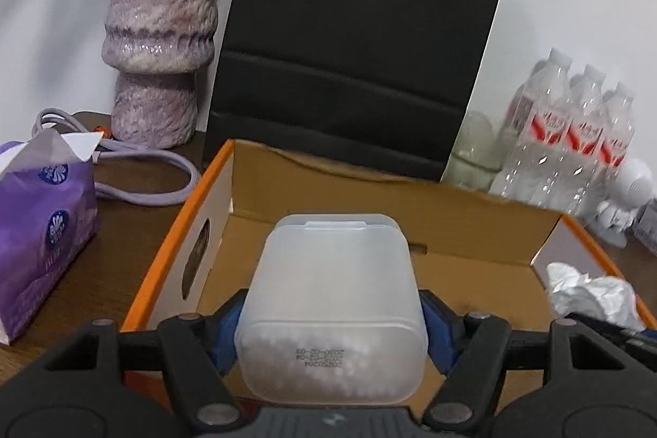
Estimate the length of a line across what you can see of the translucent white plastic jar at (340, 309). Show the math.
Actual size ~ 5.4 cm
Opposite edges: (243, 309), (421, 309)
Size in the image = 421 - 243 = 178 px
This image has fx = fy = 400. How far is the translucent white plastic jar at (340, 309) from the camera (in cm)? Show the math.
Distance from the camera = focal length * actual size / size in the image = 400 * 5.4 / 178 = 12.1 cm
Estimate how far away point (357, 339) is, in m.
0.106
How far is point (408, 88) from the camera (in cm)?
37.8
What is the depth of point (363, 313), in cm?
11.1
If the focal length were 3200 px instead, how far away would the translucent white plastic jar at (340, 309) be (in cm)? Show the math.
Distance from the camera = focal length * actual size / size in the image = 3200 * 5.4 / 178 = 97.1 cm
